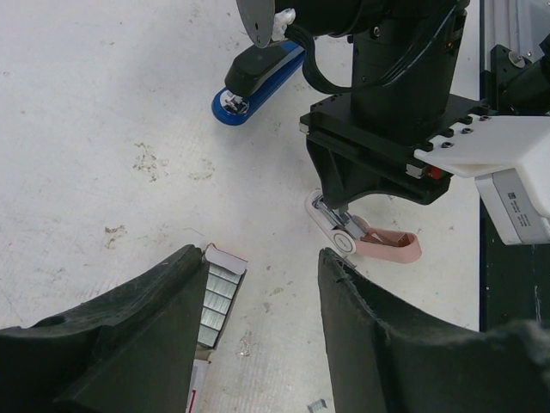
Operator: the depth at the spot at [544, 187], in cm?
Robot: Close to 16.1 cm.
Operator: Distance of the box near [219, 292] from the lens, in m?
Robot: 0.292 m from the camera.
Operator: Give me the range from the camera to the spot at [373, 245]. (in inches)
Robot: It's roughly 12.1 in from the lens.
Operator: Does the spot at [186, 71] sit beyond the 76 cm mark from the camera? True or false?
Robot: false
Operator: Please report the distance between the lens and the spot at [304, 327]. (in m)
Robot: That's 0.310 m.
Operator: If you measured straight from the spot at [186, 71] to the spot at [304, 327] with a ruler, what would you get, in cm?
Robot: I get 26.3 cm.
